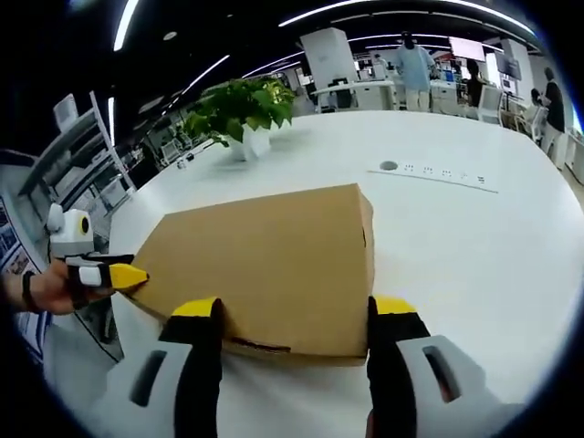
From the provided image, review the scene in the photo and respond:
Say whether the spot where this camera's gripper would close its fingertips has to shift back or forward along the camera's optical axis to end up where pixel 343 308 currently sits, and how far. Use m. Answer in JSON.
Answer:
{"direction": "back", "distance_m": 0.040}

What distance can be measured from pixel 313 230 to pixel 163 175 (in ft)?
4.452

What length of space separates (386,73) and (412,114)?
14.038 feet

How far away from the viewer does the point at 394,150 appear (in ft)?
1.327

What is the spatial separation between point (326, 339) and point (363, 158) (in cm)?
41.1

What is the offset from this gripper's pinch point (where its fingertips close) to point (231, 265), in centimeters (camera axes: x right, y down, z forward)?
(-5.6, -1.9, 0.4)

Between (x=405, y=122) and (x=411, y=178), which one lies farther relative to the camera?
(x=405, y=122)

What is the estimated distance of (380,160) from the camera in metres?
0.383

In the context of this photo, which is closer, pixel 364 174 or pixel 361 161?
pixel 364 174

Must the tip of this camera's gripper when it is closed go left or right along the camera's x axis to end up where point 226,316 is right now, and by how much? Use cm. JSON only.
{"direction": "left", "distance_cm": 5.1}

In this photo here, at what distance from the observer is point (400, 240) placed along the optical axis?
8.60 inches

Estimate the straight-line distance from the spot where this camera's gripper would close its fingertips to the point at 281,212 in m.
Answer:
0.072

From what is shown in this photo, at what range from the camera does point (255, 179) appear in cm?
49.0

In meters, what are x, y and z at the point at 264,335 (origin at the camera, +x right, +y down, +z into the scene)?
(-0.015, 0.063, 0.087)

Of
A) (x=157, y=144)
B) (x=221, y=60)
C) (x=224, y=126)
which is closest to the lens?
(x=224, y=126)

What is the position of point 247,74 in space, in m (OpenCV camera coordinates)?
(-1.368, -4.330, 4.586)

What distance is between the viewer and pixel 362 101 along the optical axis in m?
2.348

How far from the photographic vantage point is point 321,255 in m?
0.118

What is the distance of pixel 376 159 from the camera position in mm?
393

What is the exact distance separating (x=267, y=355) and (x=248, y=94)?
1.930 feet

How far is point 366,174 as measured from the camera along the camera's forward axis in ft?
1.163

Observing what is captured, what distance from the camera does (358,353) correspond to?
0.224 ft

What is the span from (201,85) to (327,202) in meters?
6.599

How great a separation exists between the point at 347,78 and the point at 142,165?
4.663 metres

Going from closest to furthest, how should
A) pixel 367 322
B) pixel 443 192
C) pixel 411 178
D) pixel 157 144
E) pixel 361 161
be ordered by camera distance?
1. pixel 367 322
2. pixel 443 192
3. pixel 411 178
4. pixel 361 161
5. pixel 157 144

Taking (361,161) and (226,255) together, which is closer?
(226,255)

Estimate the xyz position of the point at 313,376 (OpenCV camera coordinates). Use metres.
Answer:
(0.019, 0.147, 0.131)
